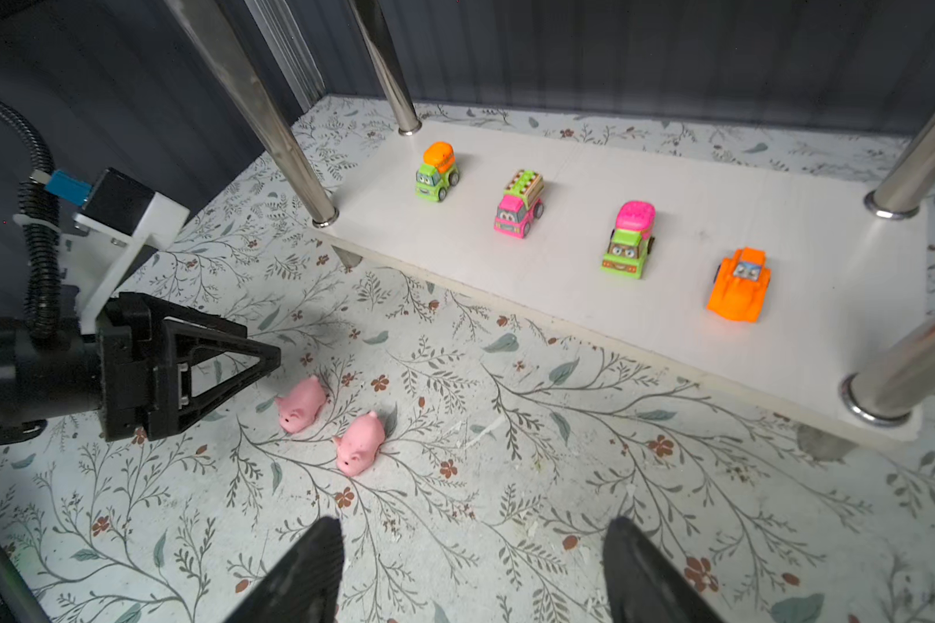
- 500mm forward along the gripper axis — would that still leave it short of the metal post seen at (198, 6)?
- no
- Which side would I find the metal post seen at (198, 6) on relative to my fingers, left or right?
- left
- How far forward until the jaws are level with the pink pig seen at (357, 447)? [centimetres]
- around 17.4cm
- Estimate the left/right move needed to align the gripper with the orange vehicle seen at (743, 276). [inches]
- right by 6.8in
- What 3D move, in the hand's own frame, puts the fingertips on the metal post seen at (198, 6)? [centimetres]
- left by 18.9cm, then up by 14.6cm, then forward by 27.6cm
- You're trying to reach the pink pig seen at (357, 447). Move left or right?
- left
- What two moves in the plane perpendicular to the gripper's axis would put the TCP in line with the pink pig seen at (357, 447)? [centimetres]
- left by 9.1cm, then down by 14.2cm
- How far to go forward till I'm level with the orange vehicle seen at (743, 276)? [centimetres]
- around 16.7cm
